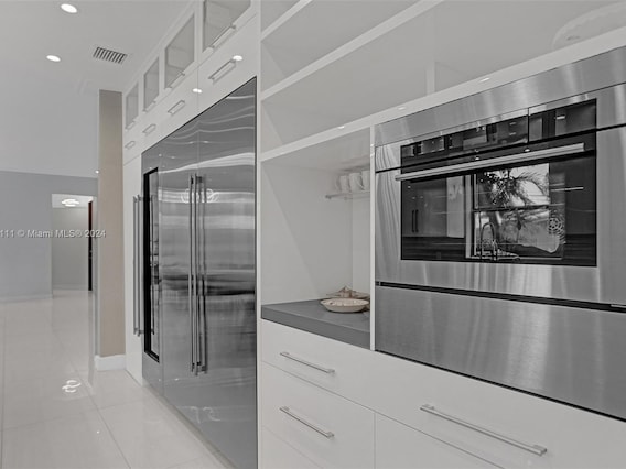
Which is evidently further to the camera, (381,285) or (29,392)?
(29,392)

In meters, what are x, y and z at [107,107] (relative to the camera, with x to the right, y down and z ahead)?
(-1.96, -1.22, 3.98)

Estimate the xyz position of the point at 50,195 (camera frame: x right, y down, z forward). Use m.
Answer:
(-5.50, -0.82, 8.74)

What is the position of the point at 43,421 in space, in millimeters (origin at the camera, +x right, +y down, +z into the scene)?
(-1869, 1296, 2897)

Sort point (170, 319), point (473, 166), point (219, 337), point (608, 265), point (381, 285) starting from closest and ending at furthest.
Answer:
point (608, 265), point (473, 166), point (381, 285), point (219, 337), point (170, 319)

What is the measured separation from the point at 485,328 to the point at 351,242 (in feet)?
3.87

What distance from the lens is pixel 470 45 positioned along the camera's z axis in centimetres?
144

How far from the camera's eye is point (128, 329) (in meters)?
3.96

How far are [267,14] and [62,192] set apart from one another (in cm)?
860

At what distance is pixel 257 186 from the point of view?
6.40 ft

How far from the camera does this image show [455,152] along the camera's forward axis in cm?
113

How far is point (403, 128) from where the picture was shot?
1.26 metres

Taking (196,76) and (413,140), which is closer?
(413,140)

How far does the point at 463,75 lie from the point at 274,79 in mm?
826

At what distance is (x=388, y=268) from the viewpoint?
1.32 metres

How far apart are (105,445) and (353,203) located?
211 cm

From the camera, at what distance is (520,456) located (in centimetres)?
94

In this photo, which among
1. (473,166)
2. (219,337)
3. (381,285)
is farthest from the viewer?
(219,337)

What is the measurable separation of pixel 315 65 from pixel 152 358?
2.69 m

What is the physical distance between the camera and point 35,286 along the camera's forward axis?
873cm

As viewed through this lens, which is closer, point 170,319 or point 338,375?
point 338,375

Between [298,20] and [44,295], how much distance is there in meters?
9.39

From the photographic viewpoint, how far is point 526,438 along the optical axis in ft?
3.06
